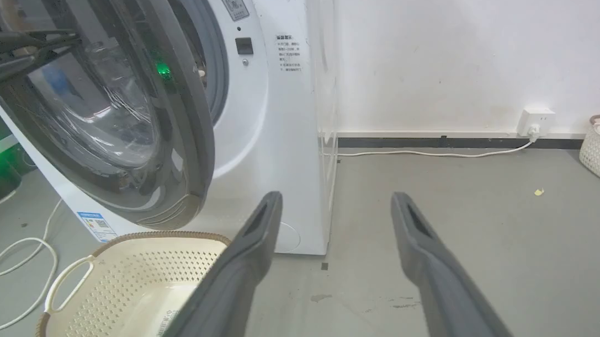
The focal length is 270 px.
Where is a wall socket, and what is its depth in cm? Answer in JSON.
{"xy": [539, 116], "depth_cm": 90.7}
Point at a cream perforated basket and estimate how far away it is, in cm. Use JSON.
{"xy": [102, 330], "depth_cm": 50.5}
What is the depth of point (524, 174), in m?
0.89
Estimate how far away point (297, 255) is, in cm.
67.8
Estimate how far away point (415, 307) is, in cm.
56.3
